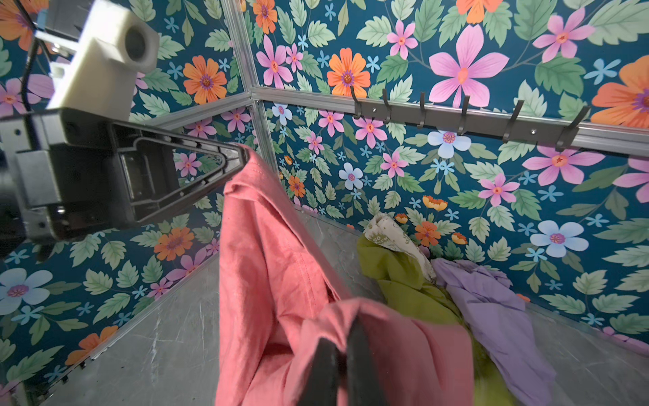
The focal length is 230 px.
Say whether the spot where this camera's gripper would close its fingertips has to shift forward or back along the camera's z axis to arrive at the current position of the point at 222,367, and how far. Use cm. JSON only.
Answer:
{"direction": "forward", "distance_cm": 6.4}

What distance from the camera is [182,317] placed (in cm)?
57.3

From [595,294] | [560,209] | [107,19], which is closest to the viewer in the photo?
[107,19]

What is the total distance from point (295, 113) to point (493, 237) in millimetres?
621

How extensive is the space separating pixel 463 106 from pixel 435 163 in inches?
5.84

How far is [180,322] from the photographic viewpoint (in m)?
0.565

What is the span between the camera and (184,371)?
0.482 m

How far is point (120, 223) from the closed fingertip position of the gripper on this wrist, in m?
0.162

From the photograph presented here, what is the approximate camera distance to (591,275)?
1.542 ft

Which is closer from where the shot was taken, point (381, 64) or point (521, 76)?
point (521, 76)

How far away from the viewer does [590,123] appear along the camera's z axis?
361mm

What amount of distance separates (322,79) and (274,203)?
51.1cm

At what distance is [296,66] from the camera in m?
0.610

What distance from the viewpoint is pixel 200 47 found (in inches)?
23.41

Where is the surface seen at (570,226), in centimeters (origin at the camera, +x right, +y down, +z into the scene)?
(46.2, 5.6, 45.1)

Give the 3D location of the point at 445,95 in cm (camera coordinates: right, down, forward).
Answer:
(21.4, -19.2, 45.8)

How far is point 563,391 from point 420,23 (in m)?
0.693

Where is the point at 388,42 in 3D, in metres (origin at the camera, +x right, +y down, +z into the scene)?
(0.101, -0.295, 0.464)

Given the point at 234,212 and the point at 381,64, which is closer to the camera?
the point at 234,212

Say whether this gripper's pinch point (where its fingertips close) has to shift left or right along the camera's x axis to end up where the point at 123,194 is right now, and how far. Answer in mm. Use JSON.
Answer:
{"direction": "left", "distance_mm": 141}

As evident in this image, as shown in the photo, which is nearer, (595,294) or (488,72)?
(488,72)

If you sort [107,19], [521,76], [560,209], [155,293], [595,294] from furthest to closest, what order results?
[155,293], [595,294], [560,209], [521,76], [107,19]

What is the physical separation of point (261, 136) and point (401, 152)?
0.500m

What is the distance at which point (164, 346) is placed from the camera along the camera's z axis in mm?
522

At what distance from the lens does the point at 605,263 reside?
447mm

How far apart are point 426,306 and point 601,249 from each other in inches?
13.98

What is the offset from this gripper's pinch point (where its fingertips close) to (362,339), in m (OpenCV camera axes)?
(0.009, -0.005, -0.016)
